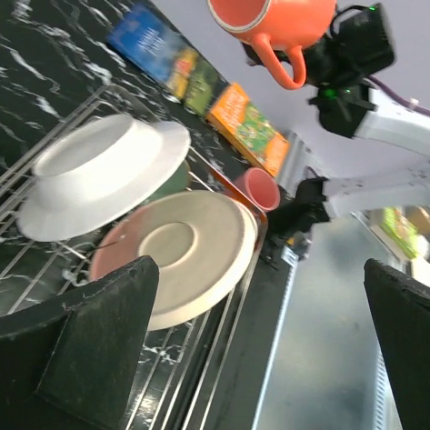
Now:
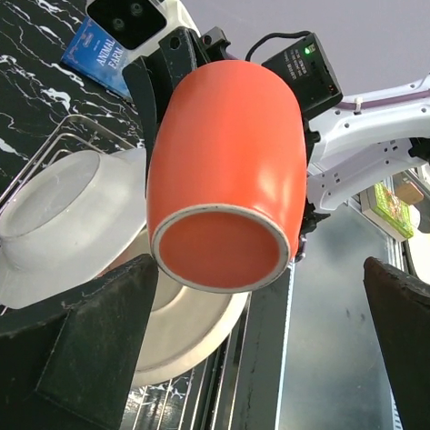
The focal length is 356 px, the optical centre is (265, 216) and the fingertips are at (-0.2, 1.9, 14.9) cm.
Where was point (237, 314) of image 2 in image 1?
[236, 278]
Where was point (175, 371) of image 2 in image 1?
[172, 320]
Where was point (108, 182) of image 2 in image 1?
[137, 141]
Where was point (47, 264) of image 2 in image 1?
[73, 203]
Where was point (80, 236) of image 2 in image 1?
[105, 183]
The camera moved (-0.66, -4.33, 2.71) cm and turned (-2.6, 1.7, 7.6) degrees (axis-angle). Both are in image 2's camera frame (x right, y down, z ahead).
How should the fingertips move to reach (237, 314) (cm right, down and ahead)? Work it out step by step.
Match in image 1: (236, 278)
Lens distortion: small
With the camera's turn undone = (236, 278) rotated by (2.6, -1.7, -7.6) degrees = (233, 266)
Parallax in y = 266 - 314 = -48 px
Pixels from centre = 266 - 216 = 50 px
Depth = (focal length × move down - pixels from centre × move ahead) / parallax = (356 × (-4.33) - 50 × 2.71) / (-48) = (-1541.48 - 135.5) / (-48) = -1676.98 / (-48) = 34.9 cm
Right of the camera = (x - centre x) × depth / focal length = (237 - 265) × 34.9 / 356 = -2.7 cm
Down from the camera = (y - centre y) × depth / focal length = (314 - 216) × 34.9 / 356 = 9.6 cm
Offset = (right, down, depth) - fingertips = (-2.7, 9.6, 34.9) - (-0.2, 1.9, 14.9) = (-2.5, 7.7, 20.0) cm
Between the fingers? no
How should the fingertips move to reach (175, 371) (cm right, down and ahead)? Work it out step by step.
Match in image 1: (172, 320)
Lens distortion: small
With the camera's turn undone = (172, 320) rotated by (2.6, -1.7, -7.6) degrees = (175, 315)
Parallax in y = 315 - 371 = -56 px
Pixels from centre = 315 - 216 = 99 px
Depth = (focal length × move down - pixels from centre × move ahead) / parallax = (356 × (-4.33) - 99 × 2.71) / (-56) = (-1541.48 - 268.29) / (-56) = -1809.77 / (-56) = 32.3 cm
Right of the camera ≈ -8.3 cm
Down from the camera ≈ 14.2 cm
Offset = (right, down, depth) - fingertips = (-8.3, 14.2, 32.3) - (-0.2, 1.9, 14.9) = (-8.1, 12.3, 17.4) cm
Between the fingers? no
